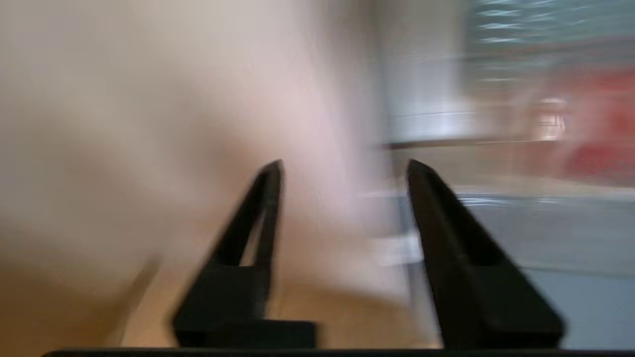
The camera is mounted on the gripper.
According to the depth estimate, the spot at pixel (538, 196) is 27.3 centimeters from the camera.
